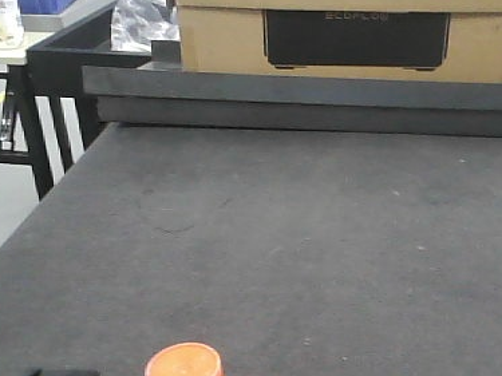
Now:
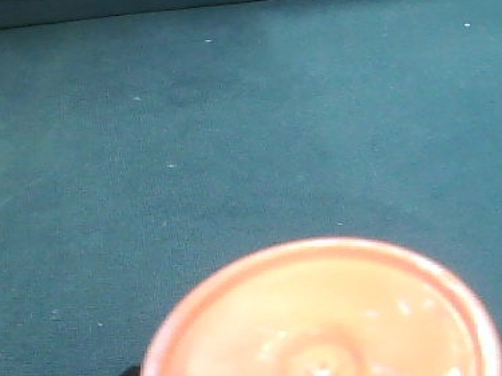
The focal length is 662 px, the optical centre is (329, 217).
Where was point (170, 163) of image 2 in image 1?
[419, 247]
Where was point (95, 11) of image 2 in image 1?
[370, 124]
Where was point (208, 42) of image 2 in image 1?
[462, 161]
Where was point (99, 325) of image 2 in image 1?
[344, 358]
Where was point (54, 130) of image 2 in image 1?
[323, 205]
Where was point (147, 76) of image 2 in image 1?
[406, 179]
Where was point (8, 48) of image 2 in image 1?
[295, 144]
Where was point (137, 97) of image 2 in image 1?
[395, 192]
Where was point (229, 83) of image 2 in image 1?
[479, 195]
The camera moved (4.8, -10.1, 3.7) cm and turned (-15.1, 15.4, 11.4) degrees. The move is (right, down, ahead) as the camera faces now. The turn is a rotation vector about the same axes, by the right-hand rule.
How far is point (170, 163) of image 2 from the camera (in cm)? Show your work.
In image 1: (419, 247)
Lens distortion: small
Without the rotation = (419, 247) rotated by (15.1, -15.4, -11.4) degrees = (227, 69)
Parallax in y = 69 − 163 = -94 px
Pixels from centre = 69 − 217 = -148 px
Depth = (focal length × move down − pixels from centre × move ahead) ÷ parallax = (662 × (-10.1) − (-148) × 3.7) ÷ (-94) = (-6686.2 − (-547.6)) ÷ (-94) = -6138.6 ÷ (-94) = 65.3 cm
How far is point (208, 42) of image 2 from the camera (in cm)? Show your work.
In image 1: (462, 161)
Lens distortion: small
Without the rotation = (462, 161) rotated by (15.1, -15.4, -11.4) degrees = (253, -30)
Parallax in y = -30 − 42 = -72 px
Pixels from centre = -30 − 217 = -247 px
Depth = (focal length × move down − pixels from centre × move ahead) ÷ parallax = (662 × (-10.1) − (-247) × 3.7) ÷ (-72) = (-6686.2 − (-913.9)) ÷ (-72) = -5772.3 ÷ (-72) = 80.2 cm
